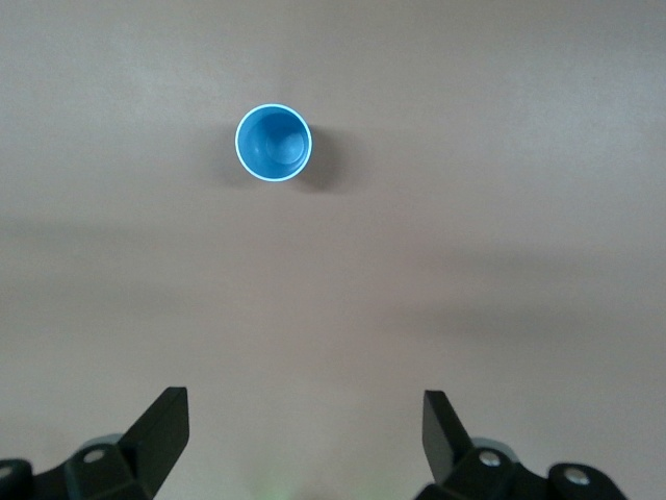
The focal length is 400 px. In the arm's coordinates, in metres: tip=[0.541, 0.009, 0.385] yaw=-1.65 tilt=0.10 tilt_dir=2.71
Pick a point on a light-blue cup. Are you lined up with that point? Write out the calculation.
Light-blue cup: at (274, 138)
Going straight down, the gripper lands at: (334, 235)
Gap right in the image ≈ -0.076 m
Gap up in the image ≈ 0.127 m
Image right, in the arm's axes = (cos(yaw), sin(yaw)) = (cos(-1.65), sin(-1.65)) = (-0.079, -0.997)
Image up, in the arm's axes = (-sin(yaw), cos(yaw)) = (0.997, -0.079)
Move = gap right × image right + gap up × image up = -0.076 × (-0.079, -0.997) + 0.127 × (0.997, -0.079) = (0.133, 0.066) m
Target = tip + move = (0.541, 0.009) + (0.133, 0.066) = (0.674, 0.075) m
Distance to move = √(0.133² + 0.066²) = 0.148 m
Lined up (within 0.02 m)? 0.148 ≥ 0.02, so no
